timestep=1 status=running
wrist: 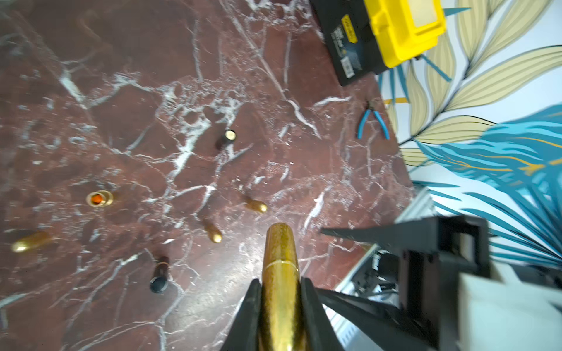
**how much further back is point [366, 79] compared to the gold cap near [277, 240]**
17.5 in farther.

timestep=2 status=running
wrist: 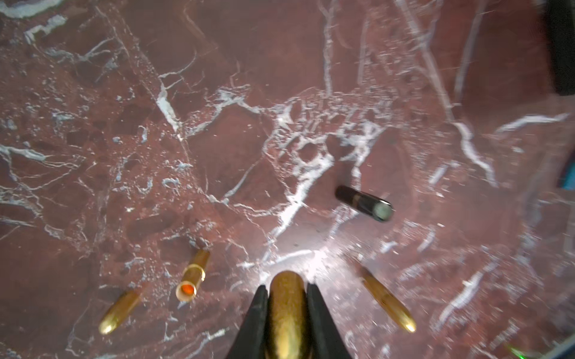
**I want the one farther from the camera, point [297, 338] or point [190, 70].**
Farther: point [190, 70]

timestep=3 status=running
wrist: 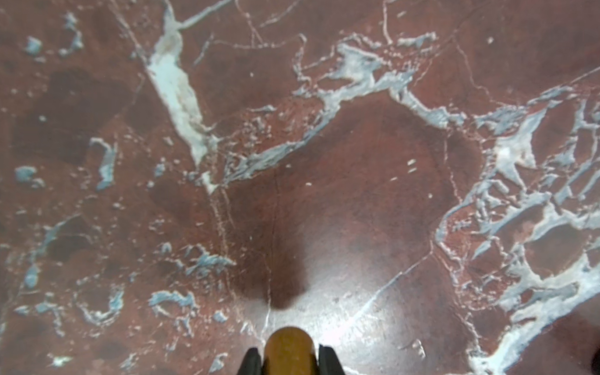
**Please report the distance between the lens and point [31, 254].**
About 3.9 in from the camera.

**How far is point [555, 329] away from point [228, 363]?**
The distance is about 5.6 in.

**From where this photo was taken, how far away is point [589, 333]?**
About 5.3 in from the camera.

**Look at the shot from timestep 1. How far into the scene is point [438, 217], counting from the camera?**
Point [438, 217] sits about 5.6 in away.

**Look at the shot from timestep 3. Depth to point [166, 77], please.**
3.7 in from the camera.

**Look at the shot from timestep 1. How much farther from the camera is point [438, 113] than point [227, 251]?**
The gap is 7.3 in.

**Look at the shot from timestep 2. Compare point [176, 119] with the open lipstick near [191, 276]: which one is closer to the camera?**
Closer: the open lipstick near [191, 276]

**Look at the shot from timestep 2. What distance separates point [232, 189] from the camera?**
It's roughly 8.9 in from the lens.

